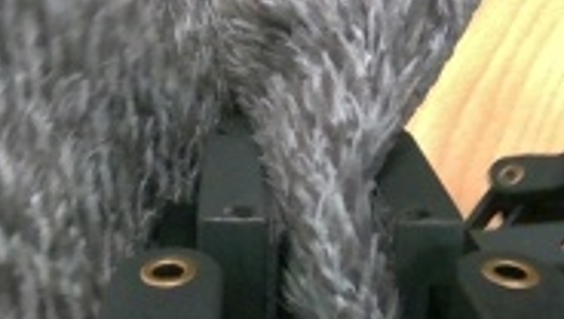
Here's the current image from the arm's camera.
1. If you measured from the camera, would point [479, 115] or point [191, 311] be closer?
Pretty sure it's point [191, 311].
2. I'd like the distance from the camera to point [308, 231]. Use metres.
Approximately 0.085 metres.
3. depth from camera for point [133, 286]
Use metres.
Close to 0.074 metres.
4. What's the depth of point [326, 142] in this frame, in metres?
I'd say 0.089 metres.
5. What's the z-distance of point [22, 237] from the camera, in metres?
Depth: 0.096 metres.
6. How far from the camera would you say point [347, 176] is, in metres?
About 0.087 metres from the camera.
